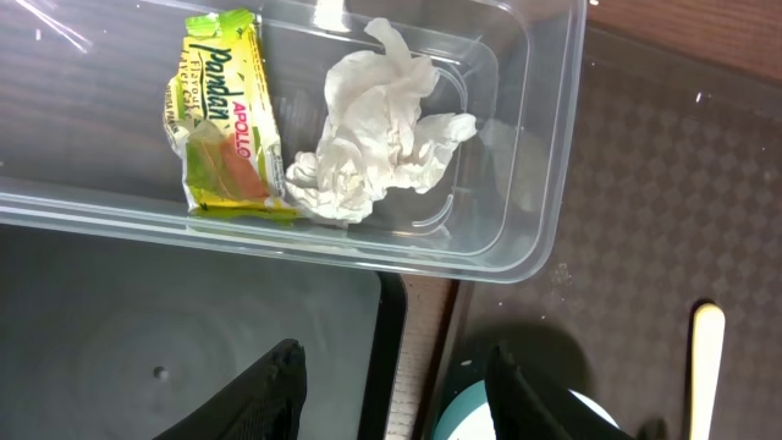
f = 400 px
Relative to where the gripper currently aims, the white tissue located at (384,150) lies 0.5 cm left and 1.4 cm up.
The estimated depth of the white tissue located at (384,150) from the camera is 20.4 cm.
